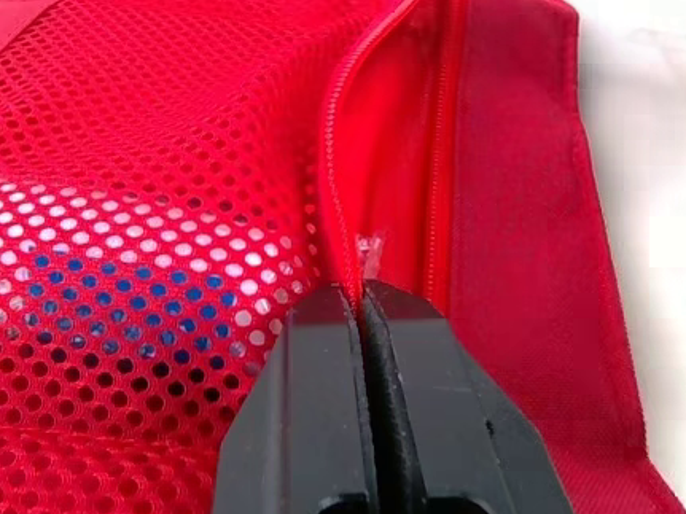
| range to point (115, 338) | 9 centimeters |
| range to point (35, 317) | 9 centimeters |
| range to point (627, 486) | 11 centimeters |
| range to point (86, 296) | 9 centimeters |
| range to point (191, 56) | 14 centimeters |
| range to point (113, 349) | 9 centimeters |
